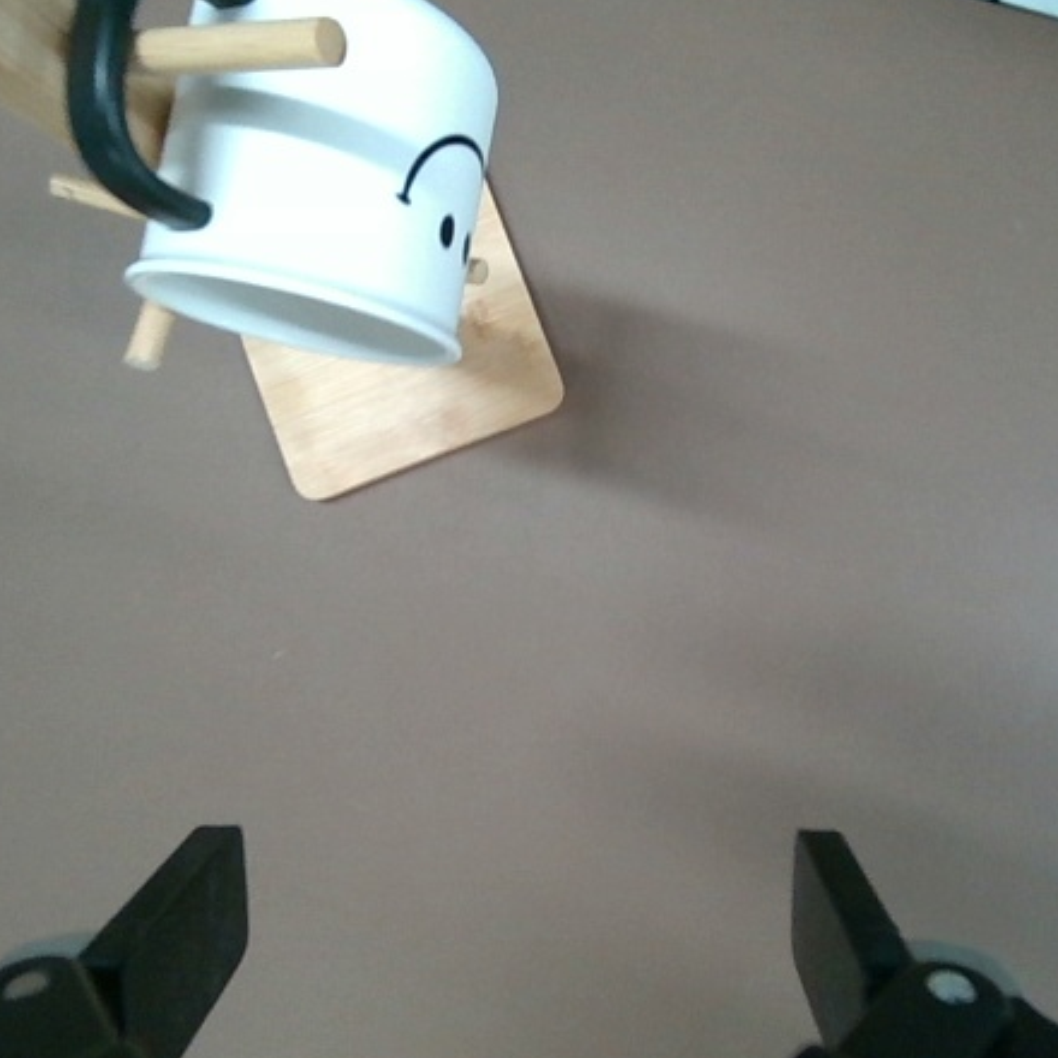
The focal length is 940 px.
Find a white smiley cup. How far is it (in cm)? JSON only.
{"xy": [311, 198], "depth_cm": 23.1}
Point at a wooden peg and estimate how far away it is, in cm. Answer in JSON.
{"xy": [150, 335], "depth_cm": 29.3}
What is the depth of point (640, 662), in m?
0.512
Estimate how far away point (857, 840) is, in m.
0.502
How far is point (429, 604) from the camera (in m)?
0.523
